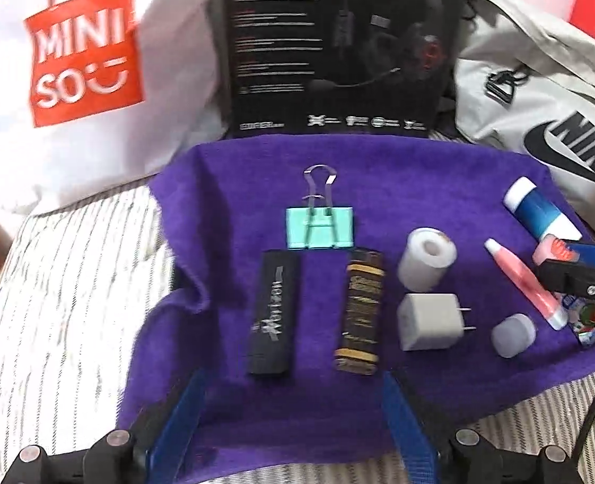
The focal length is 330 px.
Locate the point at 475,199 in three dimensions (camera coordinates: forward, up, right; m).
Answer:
(0.259, 0.042, 0.159)

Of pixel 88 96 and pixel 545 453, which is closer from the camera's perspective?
pixel 545 453

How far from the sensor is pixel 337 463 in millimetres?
132

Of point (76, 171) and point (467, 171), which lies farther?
point (467, 171)

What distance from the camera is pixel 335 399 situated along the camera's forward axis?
0.15 meters

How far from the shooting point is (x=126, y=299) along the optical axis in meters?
0.19

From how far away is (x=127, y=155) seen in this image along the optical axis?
222 mm

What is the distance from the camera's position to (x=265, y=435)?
0.372 ft

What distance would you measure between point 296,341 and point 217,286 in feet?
0.18

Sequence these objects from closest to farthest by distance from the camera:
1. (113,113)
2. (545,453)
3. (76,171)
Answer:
1. (545,453)
2. (113,113)
3. (76,171)

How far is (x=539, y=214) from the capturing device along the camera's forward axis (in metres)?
0.22

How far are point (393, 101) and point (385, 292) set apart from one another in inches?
7.84

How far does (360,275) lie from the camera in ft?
0.62

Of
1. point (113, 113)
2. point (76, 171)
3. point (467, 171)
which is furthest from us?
point (467, 171)

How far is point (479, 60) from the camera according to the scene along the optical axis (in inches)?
10.31

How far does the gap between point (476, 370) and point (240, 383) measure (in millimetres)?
137

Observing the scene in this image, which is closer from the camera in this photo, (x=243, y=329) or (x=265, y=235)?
(x=243, y=329)

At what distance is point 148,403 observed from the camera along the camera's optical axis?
0.374 ft

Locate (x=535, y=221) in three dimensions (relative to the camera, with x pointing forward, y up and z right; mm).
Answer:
(223, 25, 201)

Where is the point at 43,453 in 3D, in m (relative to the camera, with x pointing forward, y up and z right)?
(0.053, -0.054, -0.070)

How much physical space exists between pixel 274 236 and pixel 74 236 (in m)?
0.17

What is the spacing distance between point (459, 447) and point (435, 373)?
107 millimetres

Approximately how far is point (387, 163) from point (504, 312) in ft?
0.48
